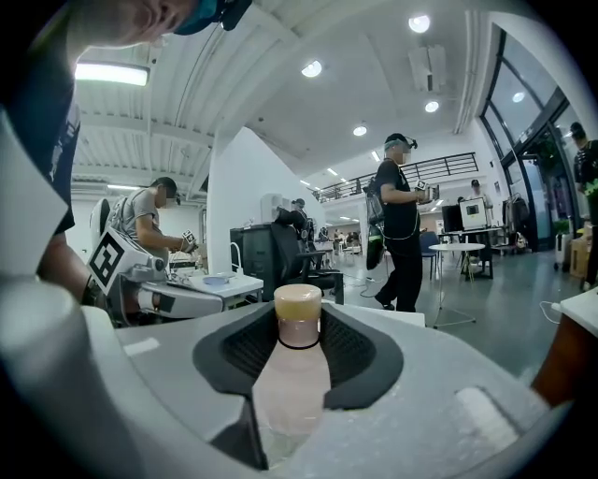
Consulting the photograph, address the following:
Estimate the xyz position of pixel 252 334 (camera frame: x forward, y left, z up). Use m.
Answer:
(0.072, 0.028, -0.059)

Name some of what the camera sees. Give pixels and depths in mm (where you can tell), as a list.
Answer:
- pale pinkish bottle (291, 374)
- tan cap (297, 306): 92 mm

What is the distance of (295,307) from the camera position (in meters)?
0.09

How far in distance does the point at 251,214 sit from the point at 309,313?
273.8 cm

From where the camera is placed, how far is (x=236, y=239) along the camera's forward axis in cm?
186.2

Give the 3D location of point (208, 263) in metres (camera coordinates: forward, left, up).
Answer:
(1.525, 1.094, -0.341)

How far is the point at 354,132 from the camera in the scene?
14.416ft

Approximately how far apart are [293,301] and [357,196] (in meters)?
6.40

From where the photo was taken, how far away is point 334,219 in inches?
268.15

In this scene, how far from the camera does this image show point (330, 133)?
519.1 cm

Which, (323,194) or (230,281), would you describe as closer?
(230,281)

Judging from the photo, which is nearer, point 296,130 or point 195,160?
point 195,160

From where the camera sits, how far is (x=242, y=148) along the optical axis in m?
2.67

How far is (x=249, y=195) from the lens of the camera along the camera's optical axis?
8.682 ft

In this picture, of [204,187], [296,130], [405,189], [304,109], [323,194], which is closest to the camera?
[405,189]

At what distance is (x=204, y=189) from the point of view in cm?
319.5

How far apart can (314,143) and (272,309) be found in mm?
7228

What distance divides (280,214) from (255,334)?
136.8 centimetres
